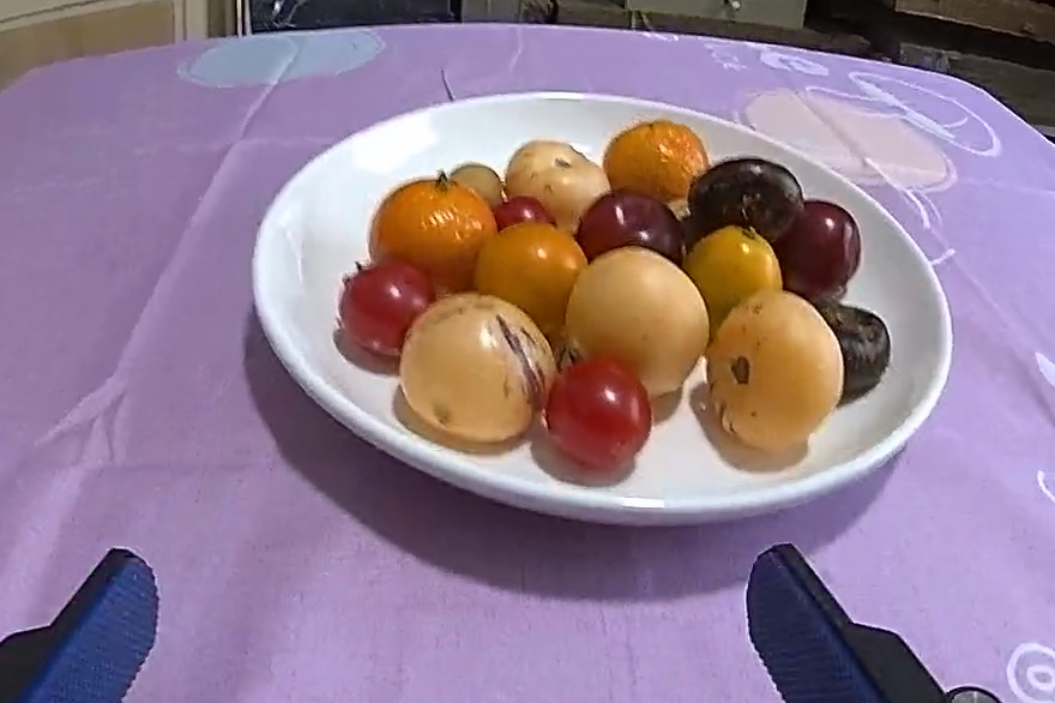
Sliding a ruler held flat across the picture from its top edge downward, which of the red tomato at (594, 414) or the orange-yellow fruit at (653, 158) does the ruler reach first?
The orange-yellow fruit

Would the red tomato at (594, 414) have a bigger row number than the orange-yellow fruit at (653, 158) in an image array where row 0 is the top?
Yes

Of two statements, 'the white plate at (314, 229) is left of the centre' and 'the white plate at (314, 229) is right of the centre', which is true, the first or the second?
The first

